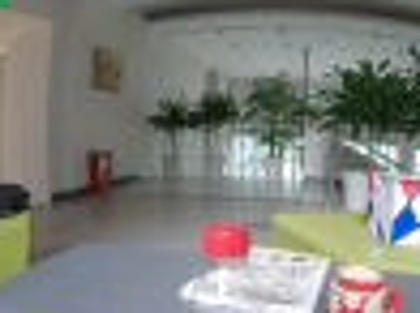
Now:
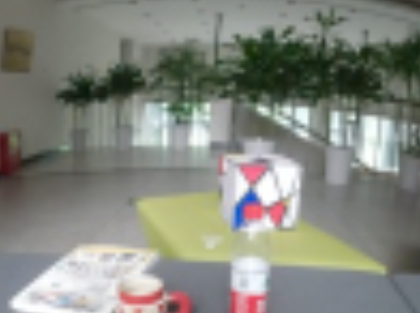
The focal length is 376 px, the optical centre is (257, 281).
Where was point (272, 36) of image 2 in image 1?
[370, 68]
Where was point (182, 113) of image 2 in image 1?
[275, 145]
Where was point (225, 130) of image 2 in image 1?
[320, 164]
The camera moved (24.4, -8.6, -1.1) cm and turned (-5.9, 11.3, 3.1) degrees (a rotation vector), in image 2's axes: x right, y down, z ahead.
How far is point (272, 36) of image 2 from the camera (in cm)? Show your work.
Match in image 1: (370, 68)
Lens distortion: too large to triangulate
Estimated depth ≈ 324.2 cm
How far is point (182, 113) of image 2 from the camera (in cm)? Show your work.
Match in image 1: (275, 145)
Lens distortion: too large to triangulate
Estimated depth ≈ 569.3 cm
